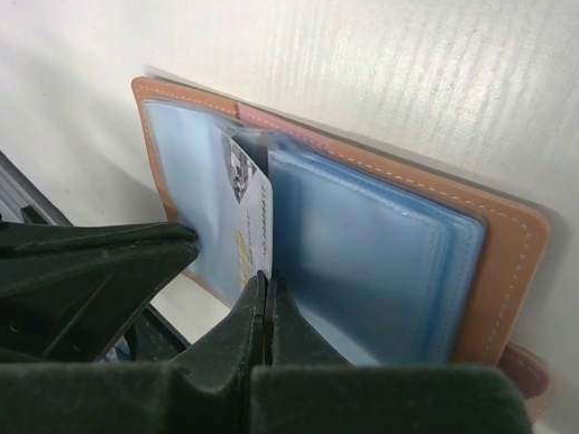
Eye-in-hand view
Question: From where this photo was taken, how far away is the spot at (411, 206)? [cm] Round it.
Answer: 11 cm.

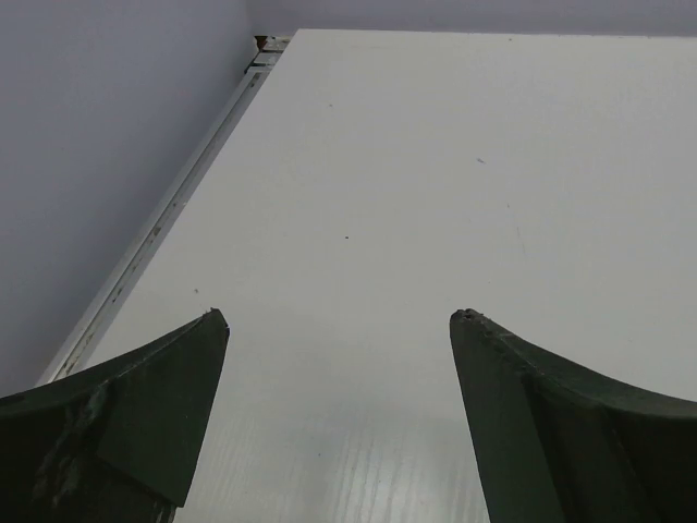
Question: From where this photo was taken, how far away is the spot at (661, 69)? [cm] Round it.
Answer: 39 cm.

